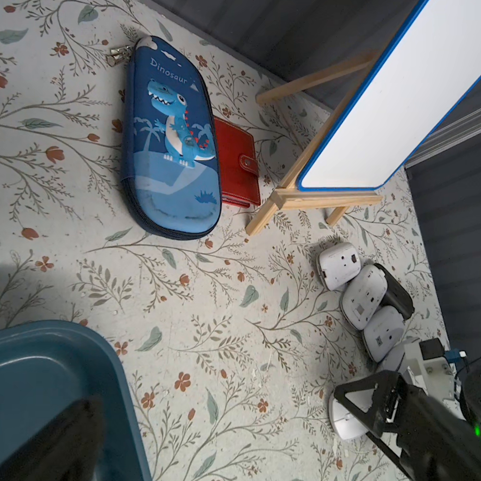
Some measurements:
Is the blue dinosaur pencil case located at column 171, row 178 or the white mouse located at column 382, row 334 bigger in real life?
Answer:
blue dinosaur pencil case
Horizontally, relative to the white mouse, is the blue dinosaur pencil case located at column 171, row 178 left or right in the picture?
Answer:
left
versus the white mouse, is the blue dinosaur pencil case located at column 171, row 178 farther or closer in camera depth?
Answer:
closer
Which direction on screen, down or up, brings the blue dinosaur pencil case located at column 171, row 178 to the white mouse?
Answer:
down
